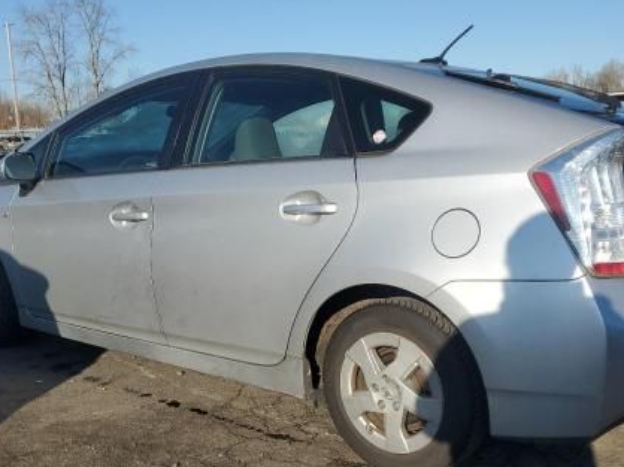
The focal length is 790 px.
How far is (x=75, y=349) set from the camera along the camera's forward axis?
515 cm

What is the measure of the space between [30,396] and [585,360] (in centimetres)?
299

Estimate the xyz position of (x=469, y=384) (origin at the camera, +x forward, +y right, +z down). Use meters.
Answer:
(2.87, 0.58, 0.56)

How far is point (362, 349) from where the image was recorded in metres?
3.11

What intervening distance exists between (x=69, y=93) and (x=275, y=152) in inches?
1594

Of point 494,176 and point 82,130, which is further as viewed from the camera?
point 82,130

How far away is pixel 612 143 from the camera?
2.74 meters

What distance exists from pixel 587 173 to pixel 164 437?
7.30 ft

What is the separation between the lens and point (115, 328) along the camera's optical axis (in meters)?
4.10

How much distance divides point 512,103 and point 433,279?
28.5 inches

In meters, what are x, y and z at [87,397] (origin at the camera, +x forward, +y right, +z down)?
(4.23, -1.22, 0.89)

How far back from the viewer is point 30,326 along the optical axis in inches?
185

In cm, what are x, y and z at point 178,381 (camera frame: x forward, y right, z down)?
(448, -77, 85)

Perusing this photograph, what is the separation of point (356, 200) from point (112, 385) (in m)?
2.12

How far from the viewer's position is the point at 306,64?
3522 millimetres

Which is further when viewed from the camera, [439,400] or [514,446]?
[514,446]

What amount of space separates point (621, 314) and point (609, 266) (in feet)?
0.54

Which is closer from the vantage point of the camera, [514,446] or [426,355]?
[426,355]

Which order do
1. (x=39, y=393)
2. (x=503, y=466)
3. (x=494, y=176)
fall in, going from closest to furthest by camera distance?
(x=494, y=176) < (x=503, y=466) < (x=39, y=393)

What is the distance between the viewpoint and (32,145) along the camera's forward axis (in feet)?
15.2

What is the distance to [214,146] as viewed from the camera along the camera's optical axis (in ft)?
12.1

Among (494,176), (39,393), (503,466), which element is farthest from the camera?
(39,393)

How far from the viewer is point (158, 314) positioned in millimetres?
3819
